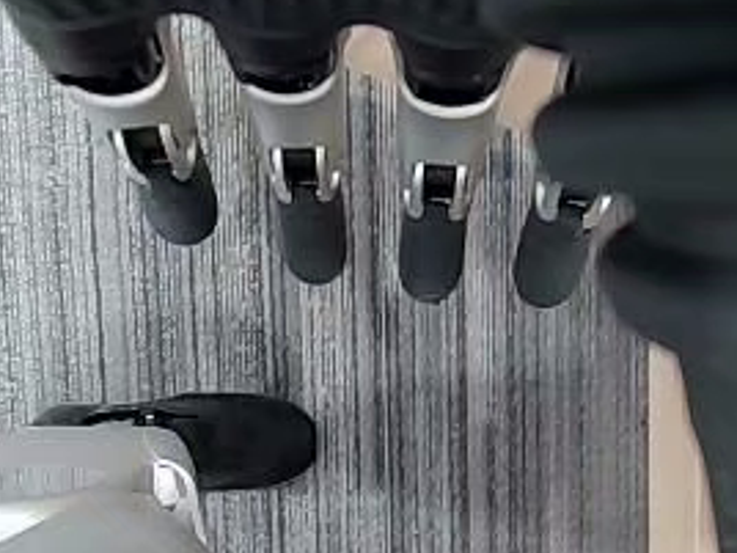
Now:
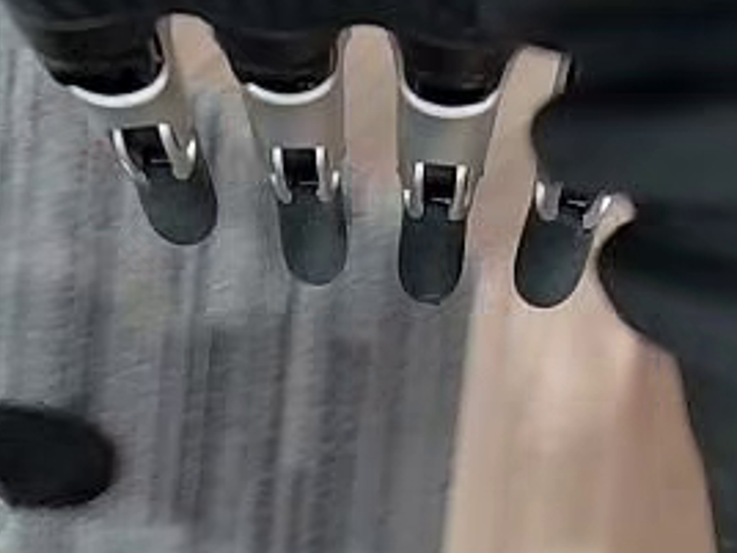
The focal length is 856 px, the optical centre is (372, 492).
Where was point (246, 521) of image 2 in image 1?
[444, 480]
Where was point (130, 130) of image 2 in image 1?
on the gripper
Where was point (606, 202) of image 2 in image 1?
on the gripper
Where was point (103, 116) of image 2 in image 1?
on the gripper
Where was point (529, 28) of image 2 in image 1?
on the gripper
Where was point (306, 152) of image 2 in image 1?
on the gripper
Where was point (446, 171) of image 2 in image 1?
on the gripper
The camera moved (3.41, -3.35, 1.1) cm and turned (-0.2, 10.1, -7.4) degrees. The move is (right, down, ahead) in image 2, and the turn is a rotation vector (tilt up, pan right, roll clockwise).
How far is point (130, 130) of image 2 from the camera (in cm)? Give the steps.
In image 1: it moves with the camera, so can't triangulate
Depth by eye ≈ 14.5 cm
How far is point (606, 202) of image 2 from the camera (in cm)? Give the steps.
In image 1: it moves with the camera, so can't triangulate
Depth by eye ≈ 14.0 cm
